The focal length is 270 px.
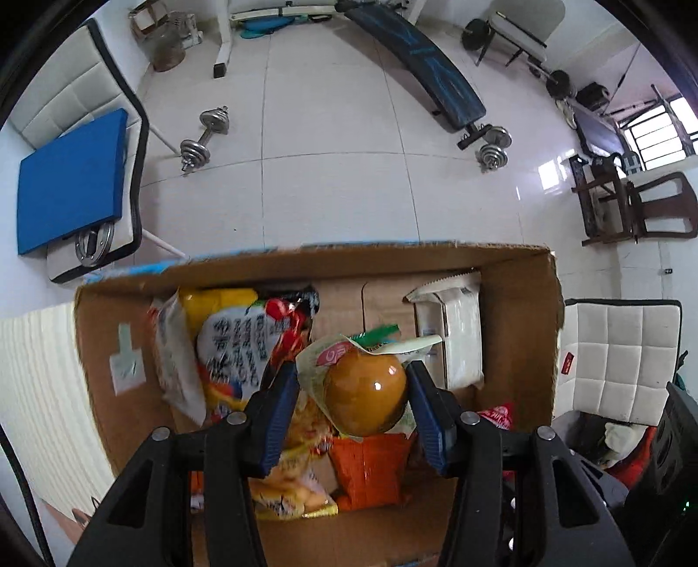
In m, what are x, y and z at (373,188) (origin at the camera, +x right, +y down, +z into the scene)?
(0.087, -0.406, 0.957)

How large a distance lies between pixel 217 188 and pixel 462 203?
0.99m

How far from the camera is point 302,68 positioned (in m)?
0.91

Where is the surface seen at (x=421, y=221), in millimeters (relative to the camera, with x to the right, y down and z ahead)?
(277, -286, 988)

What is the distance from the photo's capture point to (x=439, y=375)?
216mm

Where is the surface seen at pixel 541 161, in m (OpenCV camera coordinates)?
(1.118, -0.784, 1.120)

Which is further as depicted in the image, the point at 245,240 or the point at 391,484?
the point at 245,240

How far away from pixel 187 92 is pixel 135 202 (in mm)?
865

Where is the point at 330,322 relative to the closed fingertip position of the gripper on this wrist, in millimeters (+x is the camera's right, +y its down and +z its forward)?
(-16, -12, 96)

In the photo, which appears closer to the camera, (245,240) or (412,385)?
(412,385)

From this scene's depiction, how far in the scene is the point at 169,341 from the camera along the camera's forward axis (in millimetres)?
154

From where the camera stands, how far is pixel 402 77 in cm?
98.6

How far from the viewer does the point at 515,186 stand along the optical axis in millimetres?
1071

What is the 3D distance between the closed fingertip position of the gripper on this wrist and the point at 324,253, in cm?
5.6

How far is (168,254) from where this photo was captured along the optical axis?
0.81m

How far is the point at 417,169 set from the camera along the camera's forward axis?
0.99 m

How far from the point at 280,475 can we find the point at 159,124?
138.7 cm

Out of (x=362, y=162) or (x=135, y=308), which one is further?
(x=362, y=162)

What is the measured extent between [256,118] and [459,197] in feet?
3.01

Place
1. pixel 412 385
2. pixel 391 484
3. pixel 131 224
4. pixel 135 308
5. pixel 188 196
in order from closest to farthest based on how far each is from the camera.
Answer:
1. pixel 412 385
2. pixel 135 308
3. pixel 391 484
4. pixel 131 224
5. pixel 188 196

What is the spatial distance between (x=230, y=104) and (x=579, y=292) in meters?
2.09

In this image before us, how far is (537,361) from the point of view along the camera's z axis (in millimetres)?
166

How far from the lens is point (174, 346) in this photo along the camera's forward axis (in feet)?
0.51

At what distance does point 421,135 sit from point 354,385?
1197 millimetres

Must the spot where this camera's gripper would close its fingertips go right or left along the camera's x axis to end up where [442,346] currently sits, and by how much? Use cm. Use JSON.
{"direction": "right", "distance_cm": 7.6}

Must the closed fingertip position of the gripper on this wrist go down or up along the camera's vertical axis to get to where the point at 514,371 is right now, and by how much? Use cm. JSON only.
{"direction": "down", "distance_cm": 3.1}

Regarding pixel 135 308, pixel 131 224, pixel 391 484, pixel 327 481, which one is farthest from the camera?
pixel 131 224
